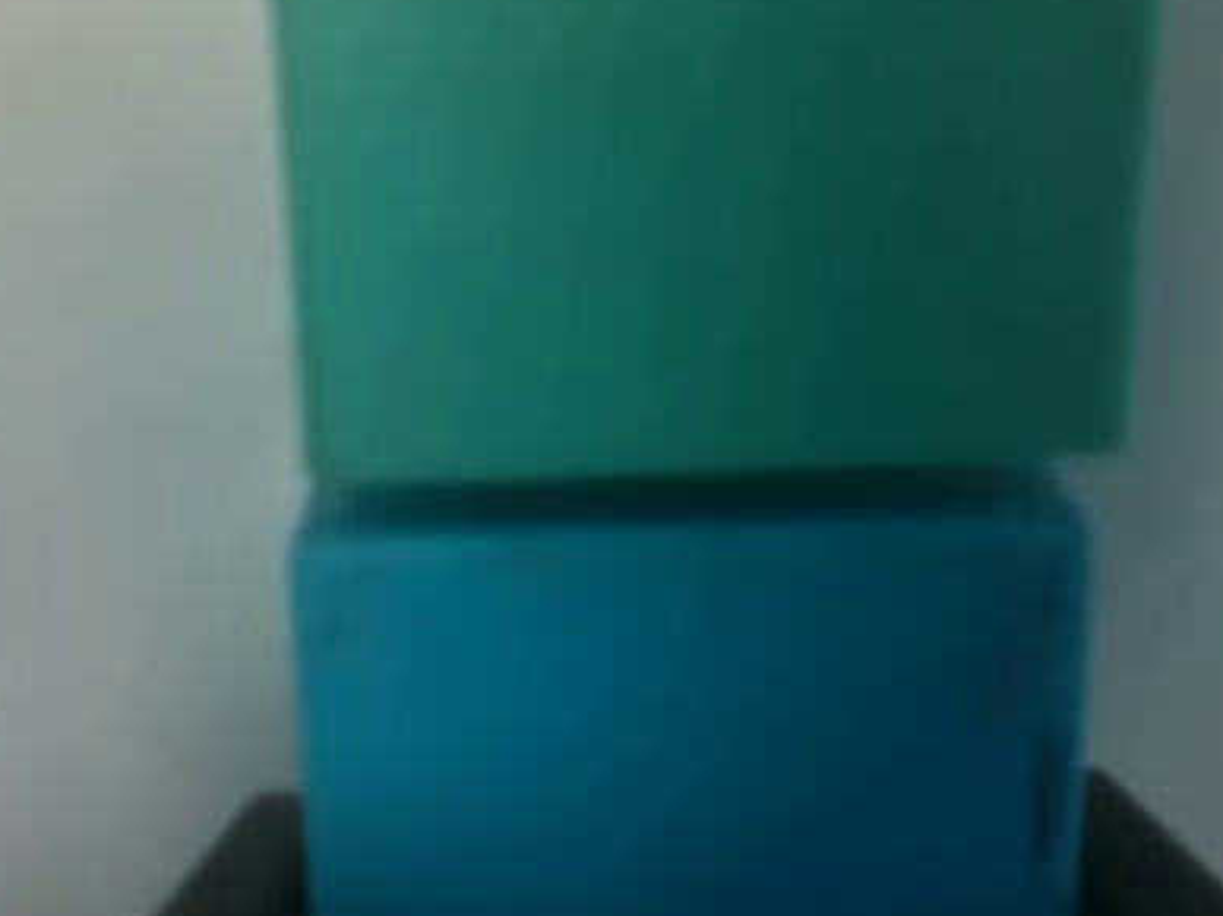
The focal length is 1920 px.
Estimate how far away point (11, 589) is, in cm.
14.1
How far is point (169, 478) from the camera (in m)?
0.139
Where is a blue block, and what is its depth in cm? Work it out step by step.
Position in the image: (696, 788)
Opposite edges: (311, 822), (1076, 822)
Span in pixels = 1076 - 311 = 765 px
Physical span ~ 4.8 cm
Depth = focal length * physical span / span in pixels = 1920 * 4.8 / 765 = 12.0 cm
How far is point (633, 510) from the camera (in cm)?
11.9
